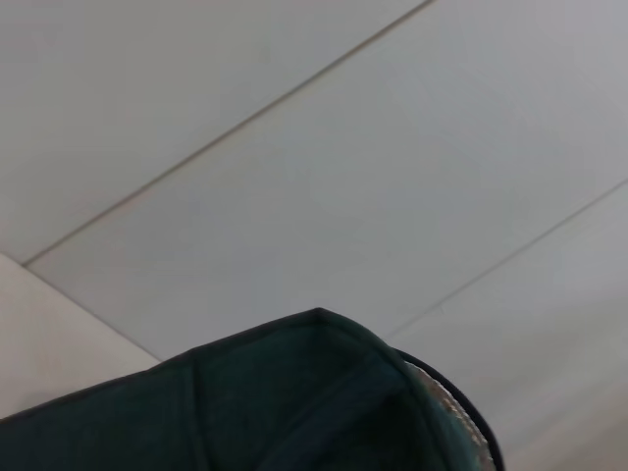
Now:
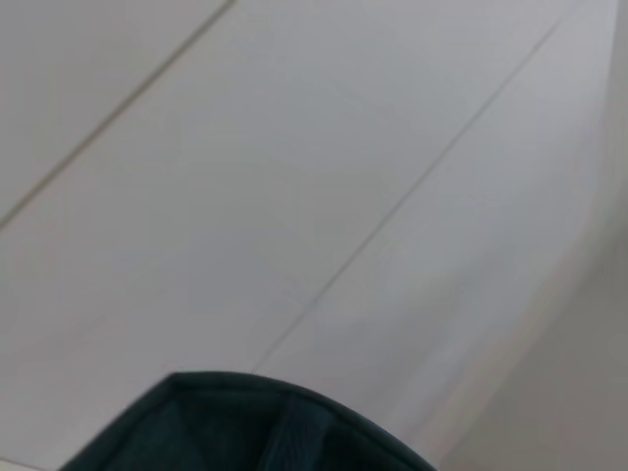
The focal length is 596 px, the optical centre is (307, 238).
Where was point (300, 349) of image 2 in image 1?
[433, 331]
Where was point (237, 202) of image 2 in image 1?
[423, 166]
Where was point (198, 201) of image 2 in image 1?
[388, 156]
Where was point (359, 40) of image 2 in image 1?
[600, 20]
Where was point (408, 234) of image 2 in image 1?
[578, 241]
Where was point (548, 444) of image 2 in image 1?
out of view
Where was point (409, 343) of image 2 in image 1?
[539, 356]
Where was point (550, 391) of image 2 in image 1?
out of view
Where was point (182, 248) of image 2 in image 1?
[358, 199]
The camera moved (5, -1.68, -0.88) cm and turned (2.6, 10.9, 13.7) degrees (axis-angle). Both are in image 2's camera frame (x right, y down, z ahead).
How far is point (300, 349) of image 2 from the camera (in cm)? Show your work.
In image 1: (433, 331)
Lens distortion: small
Without the rotation = (433, 331) rotated by (-2.6, -10.9, -13.7) degrees = (340, 337)
Parallax in x = 340 - 300 = 40 px
Pixels from centre = 340 - 307 = 33 px
Depth = (focal length · move right - pixels from centre · move ahead) / parallax = (596 · 5 - 33 · (-0.88)) / 40 = (2980 - (-29.04)) / 40 = 3009.04 / 40 = 75.2 cm
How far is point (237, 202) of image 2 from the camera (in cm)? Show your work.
In image 1: (423, 166)
Lens distortion: small
Without the rotation = (423, 166) rotated by (-2.6, -10.9, -13.7) degrees = (292, 183)
Parallax in x = 292 - 237 = 55 px
Pixels from centre = 292 - 307 = -15 px
Depth = (focal length · move right - pixels from centre · move ahead) / parallax = (596 · 5 - (-15) · (-0.88)) / 55 = (2980 - 13.2) / 55 = 2966.8 / 55 = 53.9 cm
